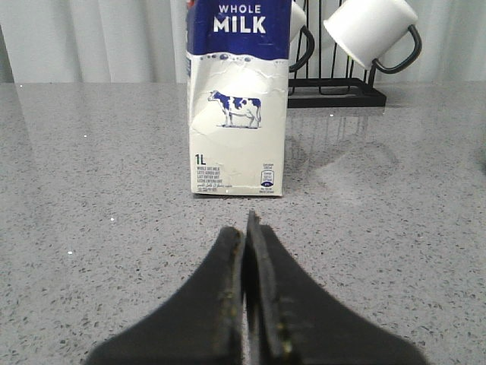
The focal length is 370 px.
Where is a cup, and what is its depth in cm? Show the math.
Position in the image: (365, 26)
Opposite edges: (332, 36), (419, 36)
Apparent size = 419 − 332 = 87 px
Actual size ≈ 10.7 cm
Distance from the camera = focal length × actual size ÷ apparent size = 370 × 10.7 ÷ 87 = 45.5 cm
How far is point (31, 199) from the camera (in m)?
0.30
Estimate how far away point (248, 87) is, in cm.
26.1
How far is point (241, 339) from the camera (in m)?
0.08
